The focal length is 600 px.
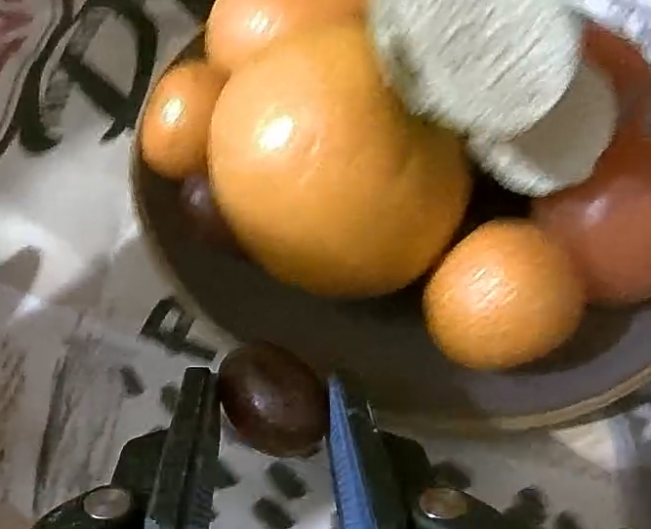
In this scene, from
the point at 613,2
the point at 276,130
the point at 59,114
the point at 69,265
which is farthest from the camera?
the point at 613,2

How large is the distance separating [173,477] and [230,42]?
13.5cm

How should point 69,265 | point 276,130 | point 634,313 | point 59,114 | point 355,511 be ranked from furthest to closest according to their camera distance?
point 59,114, point 69,265, point 634,313, point 276,130, point 355,511

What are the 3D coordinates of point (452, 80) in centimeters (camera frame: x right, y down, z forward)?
(2.2, -3.1, 9.7)

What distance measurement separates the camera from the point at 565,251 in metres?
0.14

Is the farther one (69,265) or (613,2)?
(613,2)

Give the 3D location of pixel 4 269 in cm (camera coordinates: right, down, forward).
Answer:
(-10.5, 0.2, 17.8)

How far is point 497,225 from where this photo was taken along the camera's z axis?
13.6 centimetres

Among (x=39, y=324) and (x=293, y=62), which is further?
(x=39, y=324)

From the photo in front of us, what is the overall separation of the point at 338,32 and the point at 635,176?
3.13 inches

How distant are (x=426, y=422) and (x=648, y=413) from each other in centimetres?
6.9

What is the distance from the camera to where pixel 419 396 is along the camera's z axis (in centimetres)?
13.9

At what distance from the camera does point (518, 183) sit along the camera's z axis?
0.14 metres

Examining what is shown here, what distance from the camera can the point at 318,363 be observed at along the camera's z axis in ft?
0.47

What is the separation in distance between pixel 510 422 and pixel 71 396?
0.377ft

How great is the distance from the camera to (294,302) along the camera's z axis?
16.0 cm

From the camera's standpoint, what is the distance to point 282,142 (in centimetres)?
12.3

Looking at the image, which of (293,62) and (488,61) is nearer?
(488,61)

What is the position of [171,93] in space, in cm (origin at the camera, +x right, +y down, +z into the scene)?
(-4.3, -4.8, 16.2)

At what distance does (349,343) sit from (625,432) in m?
0.08

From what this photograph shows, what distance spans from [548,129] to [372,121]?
0.04 meters

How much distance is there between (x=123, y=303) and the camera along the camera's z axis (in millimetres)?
172

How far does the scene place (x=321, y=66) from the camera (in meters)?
0.12
